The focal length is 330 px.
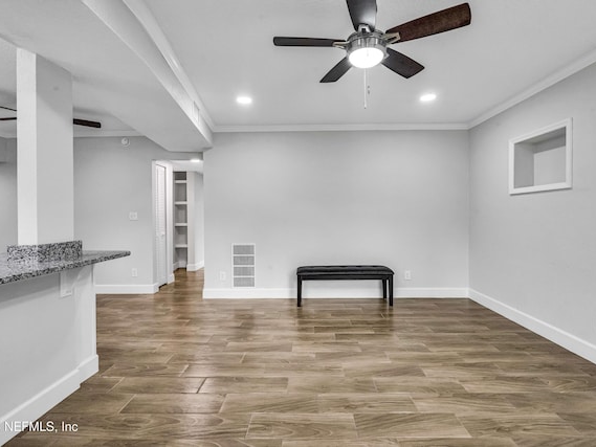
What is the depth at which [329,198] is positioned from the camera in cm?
468

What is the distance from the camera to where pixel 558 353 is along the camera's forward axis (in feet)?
9.10

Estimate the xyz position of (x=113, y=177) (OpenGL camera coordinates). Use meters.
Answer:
(-2.75, 0.69, -4.91)

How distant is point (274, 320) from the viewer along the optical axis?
12.0 feet

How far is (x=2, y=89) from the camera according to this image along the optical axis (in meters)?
3.26

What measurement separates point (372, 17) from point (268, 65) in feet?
4.04

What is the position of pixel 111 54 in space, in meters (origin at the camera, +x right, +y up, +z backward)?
(-1.14, 1.03, -2.01)

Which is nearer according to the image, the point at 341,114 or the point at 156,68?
the point at 156,68

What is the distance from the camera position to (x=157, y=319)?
3.71 meters

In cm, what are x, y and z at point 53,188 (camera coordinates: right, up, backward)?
(-154, 22, -208)

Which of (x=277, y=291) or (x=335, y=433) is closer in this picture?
(x=335, y=433)

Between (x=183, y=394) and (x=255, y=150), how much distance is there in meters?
3.33

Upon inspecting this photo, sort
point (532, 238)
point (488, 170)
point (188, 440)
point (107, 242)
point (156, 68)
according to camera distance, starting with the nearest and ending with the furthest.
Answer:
point (188, 440)
point (156, 68)
point (532, 238)
point (488, 170)
point (107, 242)

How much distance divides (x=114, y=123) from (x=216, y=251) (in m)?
2.22

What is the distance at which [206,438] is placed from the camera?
1715mm

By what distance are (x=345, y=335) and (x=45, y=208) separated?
2602 mm

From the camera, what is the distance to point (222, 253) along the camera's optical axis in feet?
15.4

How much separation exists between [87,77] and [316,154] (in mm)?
2917

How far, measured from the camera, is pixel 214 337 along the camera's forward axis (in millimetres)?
3159

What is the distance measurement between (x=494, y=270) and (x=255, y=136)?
3578 mm

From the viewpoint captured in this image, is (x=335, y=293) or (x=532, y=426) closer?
(x=532, y=426)

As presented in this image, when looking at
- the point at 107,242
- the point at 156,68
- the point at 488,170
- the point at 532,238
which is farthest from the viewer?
the point at 107,242

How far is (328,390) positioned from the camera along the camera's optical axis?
2.16 meters
